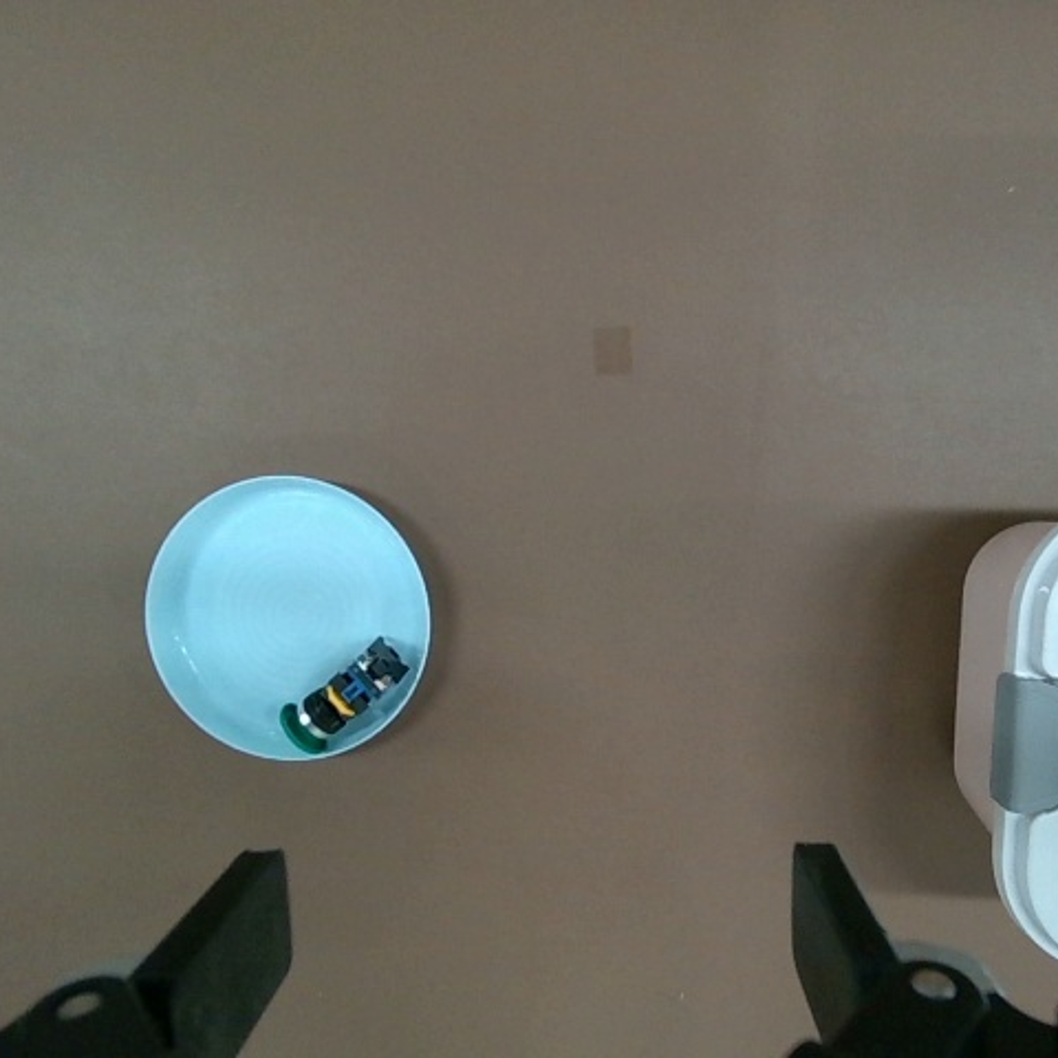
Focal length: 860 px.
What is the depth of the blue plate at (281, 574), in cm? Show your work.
Real size ≈ 18.3 cm
Edges: (287, 477), (287, 759)
Size in pixels = 759 - 477 = 282 px
Depth = focal length * real size / size in pixels = 860 * 18.3 / 282 = 55.8 cm
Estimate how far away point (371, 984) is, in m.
0.586
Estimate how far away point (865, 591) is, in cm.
55.0
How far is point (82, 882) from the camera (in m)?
0.587
